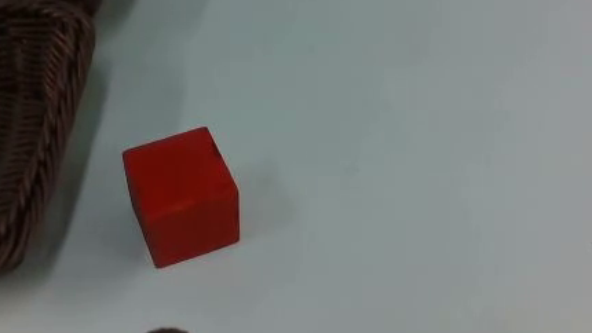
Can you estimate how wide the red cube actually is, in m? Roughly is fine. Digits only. 0.05
